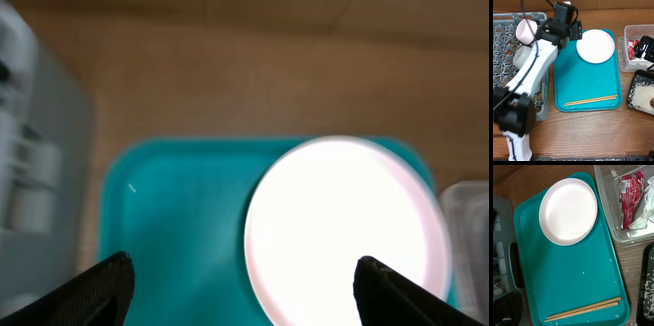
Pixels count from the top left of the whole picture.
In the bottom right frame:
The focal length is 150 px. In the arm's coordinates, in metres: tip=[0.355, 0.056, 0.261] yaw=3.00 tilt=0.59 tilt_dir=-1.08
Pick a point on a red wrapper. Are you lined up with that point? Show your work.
Red wrapper: at (631, 198)
Going straight down, the gripper lands at: (634, 264)
Offset right in the image: about -0.003 m
Offset up in the image: about 0.150 m
Image right, in the arm's axes = (cos(yaw), sin(yaw)) = (cos(3.00), sin(3.00)) = (-0.990, 0.141)
Image up, in the arm's axes = (-sin(yaw), cos(yaw)) = (-0.141, -0.990)
Move = offset right * image right + offset up * image up = -0.003 * (-0.990, 0.141) + 0.150 * (-0.141, -0.990) = (-0.018, -0.149) m
Goal = tip + move = (0.355, 0.056) + (-0.018, -0.149) = (0.337, -0.093) m
Distance to move = sqrt((-0.018)^2 + (-0.149)^2) = 0.150 m
Lined up (within 0.02 m)? 0.150 >= 0.02, so no
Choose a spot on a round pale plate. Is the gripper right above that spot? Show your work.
Round pale plate: at (568, 211)
Going straight down, the gripper lands at: (634, 264)
Offset right in the image: about -0.180 m
Offset up in the image: about 0.143 m
Image right, in the arm's axes = (cos(yaw), sin(yaw)) = (cos(3.00), sin(3.00)) = (-0.990, 0.141)
Image up, in the arm's axes = (-sin(yaw), cos(yaw)) = (-0.141, -0.990)
Move = offset right * image right + offset up * image up = -0.180 * (-0.990, 0.141) + 0.143 * (-0.141, -0.990) = (0.158, -0.167) m
Goal = tip + move = (0.355, 0.056) + (0.158, -0.167) = (0.513, -0.111) m
Distance to move = sqrt(0.158^2 + (-0.167)^2) = 0.230 m
Lined up (within 0.02 m)? 0.230 >= 0.02, so no
